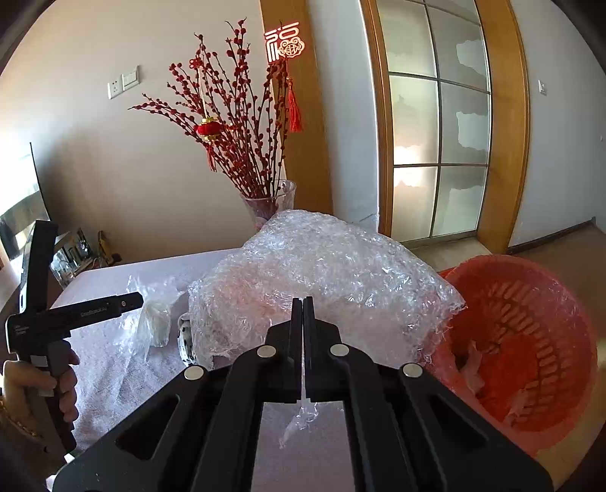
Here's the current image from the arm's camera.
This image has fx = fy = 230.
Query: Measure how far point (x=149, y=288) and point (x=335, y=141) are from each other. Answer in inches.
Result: 29
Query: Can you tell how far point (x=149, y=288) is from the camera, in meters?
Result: 0.33
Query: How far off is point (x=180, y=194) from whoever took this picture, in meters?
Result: 0.84
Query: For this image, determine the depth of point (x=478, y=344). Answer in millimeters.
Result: 315
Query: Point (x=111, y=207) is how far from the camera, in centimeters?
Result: 82
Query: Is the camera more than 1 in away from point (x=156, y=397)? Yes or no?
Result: Yes.
